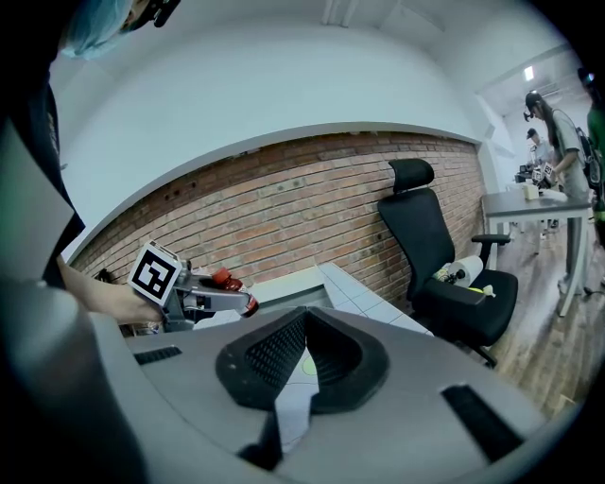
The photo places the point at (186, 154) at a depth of 502 mm.
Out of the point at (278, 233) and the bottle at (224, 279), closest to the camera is the bottle at (224, 279).
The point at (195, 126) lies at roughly 490 mm from the camera.
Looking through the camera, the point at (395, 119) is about 637 mm away.
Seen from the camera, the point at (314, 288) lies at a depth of 402 mm.
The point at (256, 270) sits 724 mm from the camera.
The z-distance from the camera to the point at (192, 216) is 658 mm.
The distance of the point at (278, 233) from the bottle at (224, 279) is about 507 mm.
